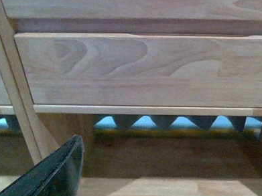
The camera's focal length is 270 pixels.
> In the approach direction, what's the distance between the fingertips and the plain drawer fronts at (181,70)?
12.6in.
